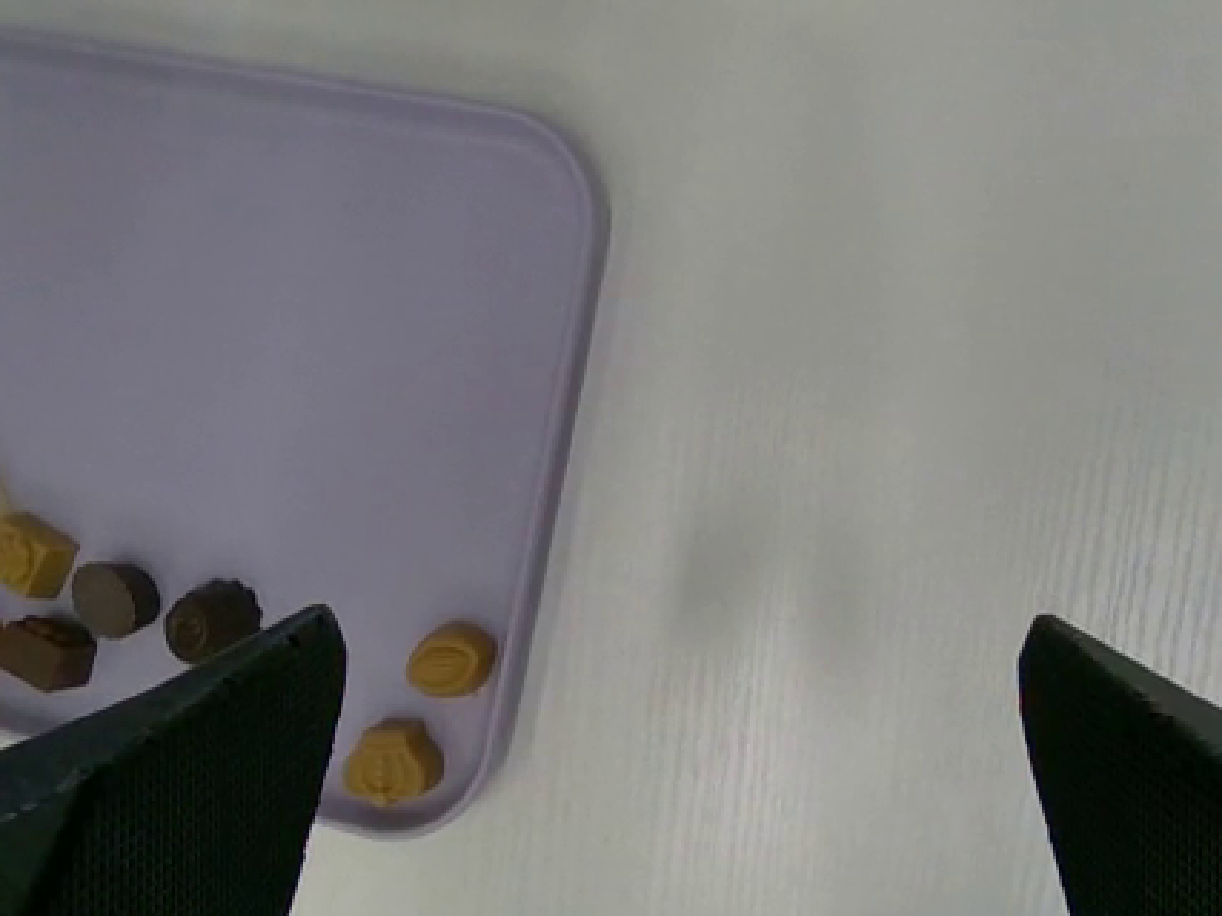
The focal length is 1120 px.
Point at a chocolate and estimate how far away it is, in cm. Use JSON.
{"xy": [218, 611], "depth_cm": 33.9}
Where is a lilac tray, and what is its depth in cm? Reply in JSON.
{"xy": [250, 319], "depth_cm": 35.0}
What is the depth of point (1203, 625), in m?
0.305
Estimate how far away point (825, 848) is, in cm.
32.4
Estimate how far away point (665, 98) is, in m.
0.329
